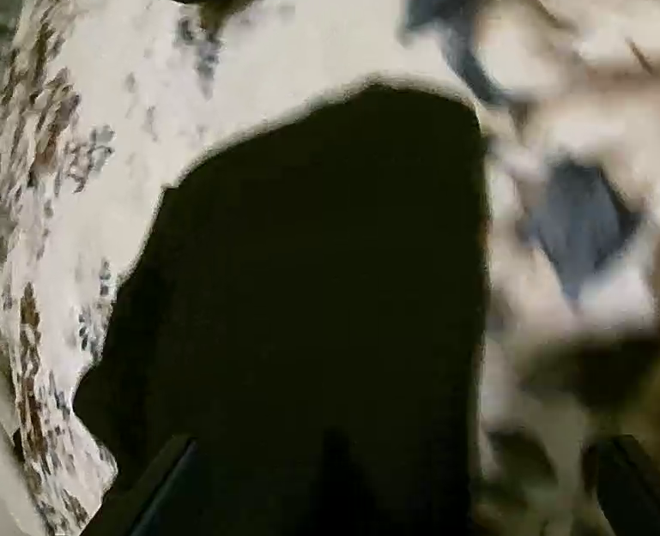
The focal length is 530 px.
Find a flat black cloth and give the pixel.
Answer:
[311,382]

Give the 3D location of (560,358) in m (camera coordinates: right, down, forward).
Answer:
(0.083, 0.032, 0.177)

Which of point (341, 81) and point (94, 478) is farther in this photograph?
point (94, 478)

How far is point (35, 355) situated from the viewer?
2.307 ft

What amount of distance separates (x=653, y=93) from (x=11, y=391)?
41.71 inches

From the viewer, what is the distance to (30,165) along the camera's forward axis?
2.494 ft

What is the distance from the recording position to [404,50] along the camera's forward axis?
0.23 m

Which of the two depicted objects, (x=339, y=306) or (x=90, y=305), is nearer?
(x=339, y=306)

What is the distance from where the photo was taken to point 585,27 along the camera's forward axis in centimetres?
16.1

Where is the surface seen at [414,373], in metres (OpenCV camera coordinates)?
(0.034, 0.043, 0.211)

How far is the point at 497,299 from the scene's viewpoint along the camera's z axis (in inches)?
7.76

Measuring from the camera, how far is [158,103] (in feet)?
1.32

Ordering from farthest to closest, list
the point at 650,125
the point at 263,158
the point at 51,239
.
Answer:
1. the point at 51,239
2. the point at 263,158
3. the point at 650,125

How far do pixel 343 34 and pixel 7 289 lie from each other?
87.6 centimetres

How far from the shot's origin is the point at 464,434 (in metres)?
0.20

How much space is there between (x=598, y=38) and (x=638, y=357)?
113 millimetres

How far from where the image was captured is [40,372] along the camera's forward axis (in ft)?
2.25

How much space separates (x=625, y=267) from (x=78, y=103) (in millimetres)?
622
